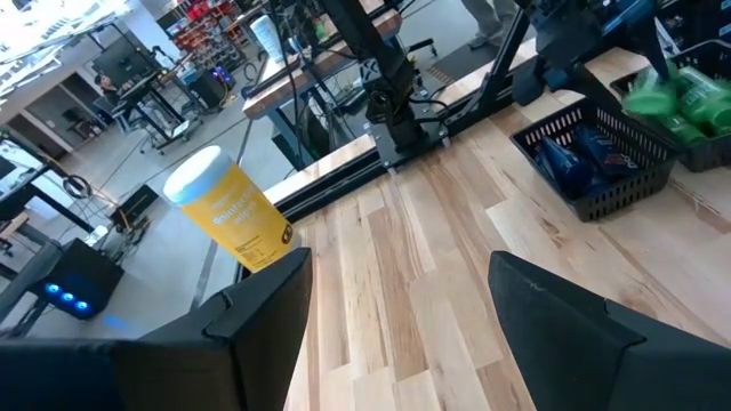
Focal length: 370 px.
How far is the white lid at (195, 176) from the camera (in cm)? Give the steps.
Physical size ~ 9.7 cm
Edges: (172, 200), (221, 152)
Apparent size = sqrt((221 - 172)**2 + (200 - 152)**2) = 69 px
Depth = focal length * physical size / apparent size = 370 * 9.7 / 69 = 52.0 cm
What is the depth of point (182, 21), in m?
4.864
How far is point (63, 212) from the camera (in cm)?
362.4
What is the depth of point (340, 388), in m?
0.415
